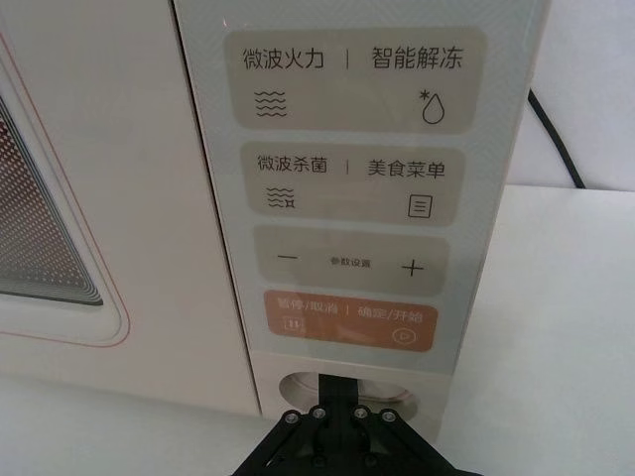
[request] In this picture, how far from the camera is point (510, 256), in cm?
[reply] ~30.4 cm.
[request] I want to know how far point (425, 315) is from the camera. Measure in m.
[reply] ~0.123 m.
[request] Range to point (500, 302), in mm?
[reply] ~264 mm.
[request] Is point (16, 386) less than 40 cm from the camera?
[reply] Yes.
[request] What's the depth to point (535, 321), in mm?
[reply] ~249 mm.
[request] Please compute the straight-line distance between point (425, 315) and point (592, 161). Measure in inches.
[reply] ~13.4 in.
